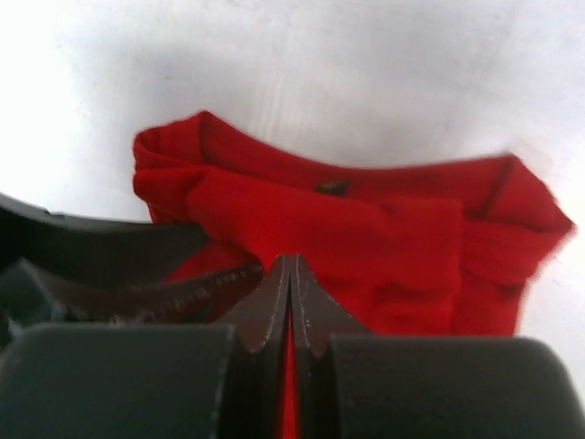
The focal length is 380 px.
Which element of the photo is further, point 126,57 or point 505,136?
point 126,57

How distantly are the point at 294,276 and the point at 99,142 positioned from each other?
0.611 feet

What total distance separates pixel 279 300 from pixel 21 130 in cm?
25.7

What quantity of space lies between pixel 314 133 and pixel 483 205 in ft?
0.289

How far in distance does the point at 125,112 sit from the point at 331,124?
0.127 meters

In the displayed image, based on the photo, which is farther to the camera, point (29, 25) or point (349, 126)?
point (29, 25)

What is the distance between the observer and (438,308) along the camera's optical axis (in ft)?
0.568

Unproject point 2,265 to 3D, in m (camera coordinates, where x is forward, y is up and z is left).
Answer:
(0.139, -0.017, 0.107)

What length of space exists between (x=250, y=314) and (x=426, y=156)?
0.134 meters

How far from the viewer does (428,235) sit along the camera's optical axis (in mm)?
168

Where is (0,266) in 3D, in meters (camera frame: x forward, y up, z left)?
(0.136, -0.017, 0.105)

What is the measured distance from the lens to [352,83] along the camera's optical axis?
0.615ft

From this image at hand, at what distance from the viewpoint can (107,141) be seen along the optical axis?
23.9cm

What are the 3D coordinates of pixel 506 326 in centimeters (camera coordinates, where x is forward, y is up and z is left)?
(17.5, -4.9, -9.9)

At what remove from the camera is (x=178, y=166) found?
20.7 cm

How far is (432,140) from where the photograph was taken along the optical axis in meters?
0.183

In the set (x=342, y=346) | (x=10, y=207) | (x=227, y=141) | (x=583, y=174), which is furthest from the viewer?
(x=227, y=141)

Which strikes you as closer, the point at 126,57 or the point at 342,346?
the point at 342,346

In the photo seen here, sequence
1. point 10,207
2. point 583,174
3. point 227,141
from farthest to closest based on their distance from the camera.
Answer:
point 227,141 > point 583,174 > point 10,207

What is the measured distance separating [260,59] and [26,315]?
159 millimetres

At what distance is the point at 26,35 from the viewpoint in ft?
0.786

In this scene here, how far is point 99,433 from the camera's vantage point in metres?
0.028

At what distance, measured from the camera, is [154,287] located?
0.474ft
